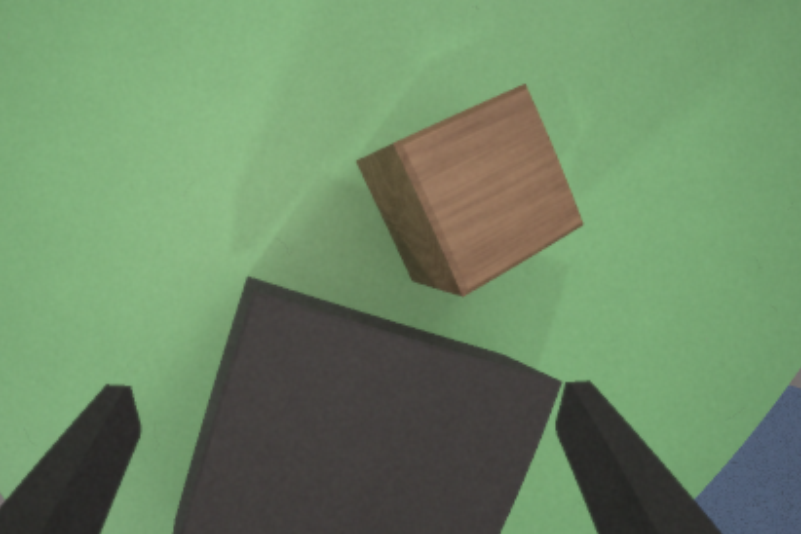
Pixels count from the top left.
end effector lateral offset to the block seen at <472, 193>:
Right 3 centimeters
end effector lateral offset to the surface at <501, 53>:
Right 5 centimeters
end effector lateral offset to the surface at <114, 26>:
Left 7 centimeters
